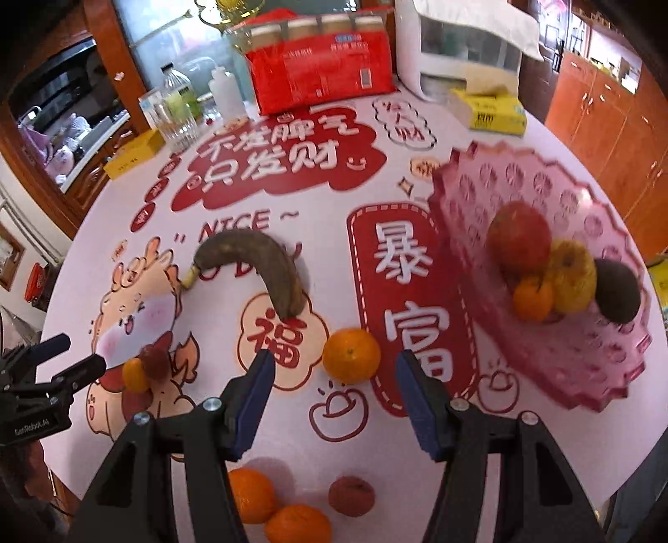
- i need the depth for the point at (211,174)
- 13.3in
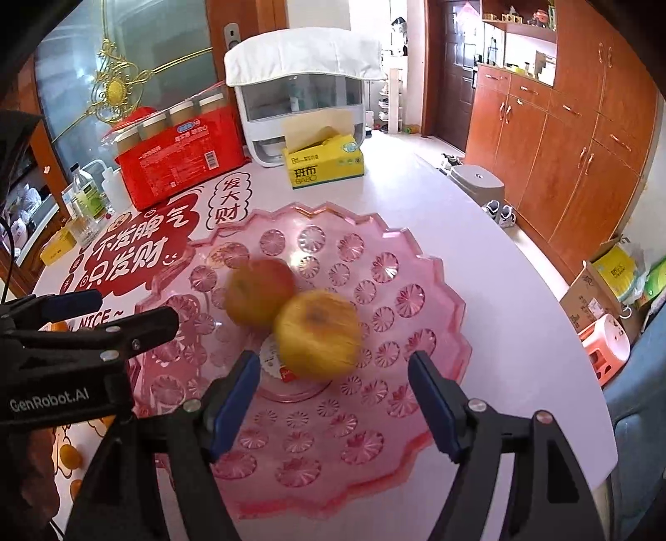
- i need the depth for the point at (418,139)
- 99.4in
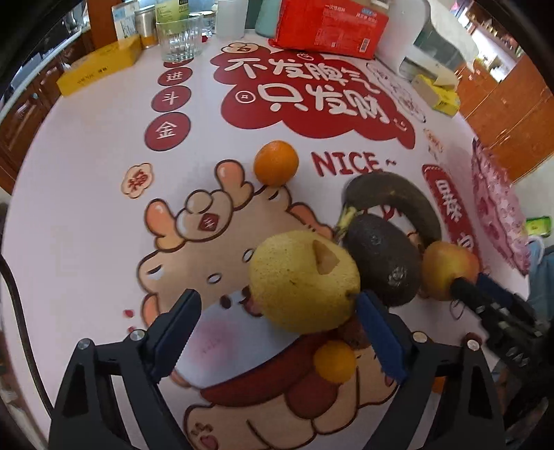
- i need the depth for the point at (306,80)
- 10.5in
